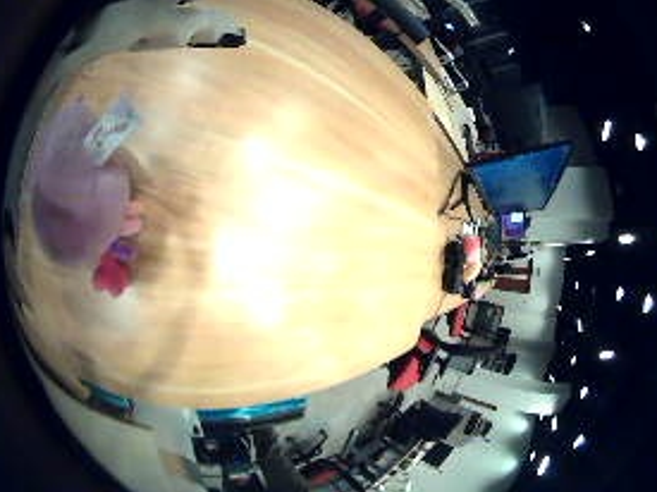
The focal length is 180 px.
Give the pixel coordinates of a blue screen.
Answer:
(514, 180)

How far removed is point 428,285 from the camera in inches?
16.75

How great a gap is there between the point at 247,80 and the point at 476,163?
0.59m

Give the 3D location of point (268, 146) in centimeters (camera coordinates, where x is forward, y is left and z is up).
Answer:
(17.2, 6.7, 10.7)

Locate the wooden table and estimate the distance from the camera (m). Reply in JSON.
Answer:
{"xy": [311, 199], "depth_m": 0.210}

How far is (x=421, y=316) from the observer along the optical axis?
422 mm

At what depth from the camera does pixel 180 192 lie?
12.9cm

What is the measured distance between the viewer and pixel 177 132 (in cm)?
11.5

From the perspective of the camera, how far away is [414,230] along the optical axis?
0.36m

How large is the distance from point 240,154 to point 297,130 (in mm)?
79

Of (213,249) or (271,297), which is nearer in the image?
(213,249)

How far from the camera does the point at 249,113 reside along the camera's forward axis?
152 mm

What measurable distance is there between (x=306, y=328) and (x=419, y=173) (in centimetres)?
38.5

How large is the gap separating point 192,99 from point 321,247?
0.23 m

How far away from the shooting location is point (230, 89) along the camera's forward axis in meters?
0.13

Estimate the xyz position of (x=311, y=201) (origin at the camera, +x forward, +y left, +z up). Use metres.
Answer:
(0.211, 0.020, 0.053)

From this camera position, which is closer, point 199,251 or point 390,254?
point 199,251

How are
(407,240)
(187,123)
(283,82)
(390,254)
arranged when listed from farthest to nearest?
(407,240), (390,254), (283,82), (187,123)

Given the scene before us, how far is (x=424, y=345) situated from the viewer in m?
0.91
